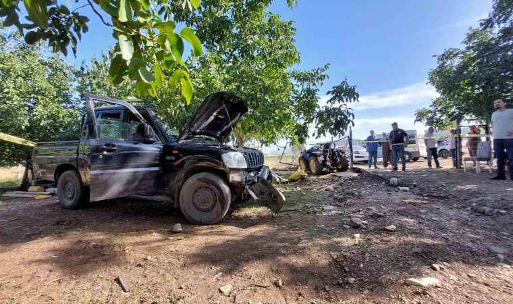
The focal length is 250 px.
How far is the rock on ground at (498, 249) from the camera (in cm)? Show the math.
Opposite edges: (488, 248), (507, 252)
Real size ≈ 19.8 cm
Size in the image = √((507 − 488)² + (252 − 248)²) = 19 px
Distance from the camera = focal length × real size / size in the image = 250 × 19.8 / 19 = 260.5 cm
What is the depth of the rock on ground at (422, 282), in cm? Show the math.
Opposite edges: (404, 282), (440, 282)
Real size ≈ 28.5 cm
Size in the image = 440 − 404 = 36 px
Distance from the camera = focal length × real size / size in the image = 250 × 28.5 / 36 = 197.9 cm
